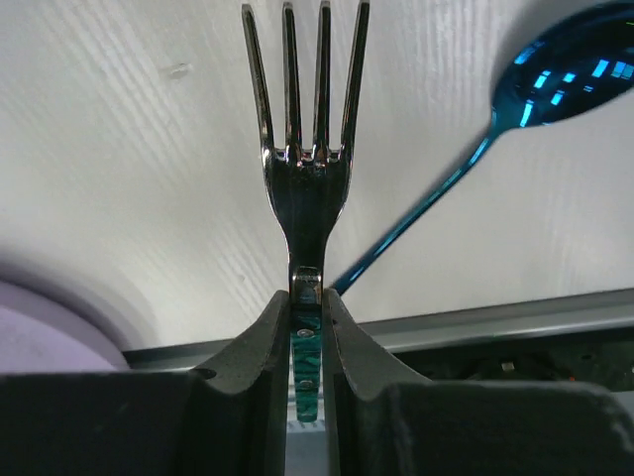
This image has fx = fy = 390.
(1) Please tell me the depth of the surface at (30, 366) as seen from the camera.
Solution: 0.300 m
(2) how far the surface at (426, 388) from the spoon located at (565, 69)
Solution: 0.134 m
(3) Along the viewing direction, how far away is the spoon located at (565, 69)?
Solution: 0.125 m
(4) Which is the closer of the two, the surface at (275, 262) or the fork located at (308, 198)?
Solution: the fork located at (308, 198)
(5) From where the camera stands, is the surface at (380, 297) or the surface at (256, 207) closer?
Solution: the surface at (256, 207)
(6) Depth to the surface at (426, 388), please.
Solution: 0.033 m
